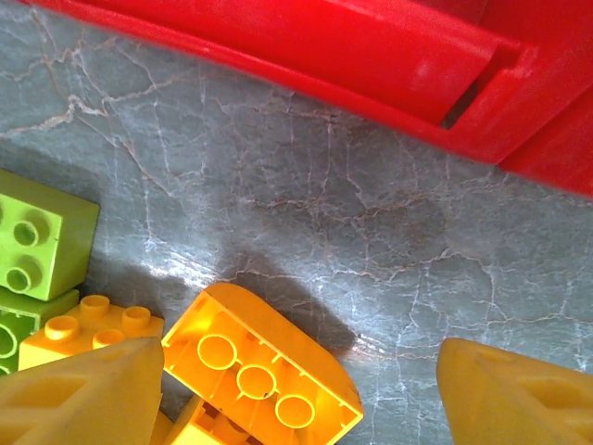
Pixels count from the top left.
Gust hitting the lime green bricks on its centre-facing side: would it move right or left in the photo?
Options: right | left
left

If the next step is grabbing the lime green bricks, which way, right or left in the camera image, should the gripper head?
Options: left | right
left

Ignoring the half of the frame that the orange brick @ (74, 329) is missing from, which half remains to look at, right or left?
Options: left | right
left

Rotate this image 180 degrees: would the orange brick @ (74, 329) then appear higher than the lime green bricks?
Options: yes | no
yes

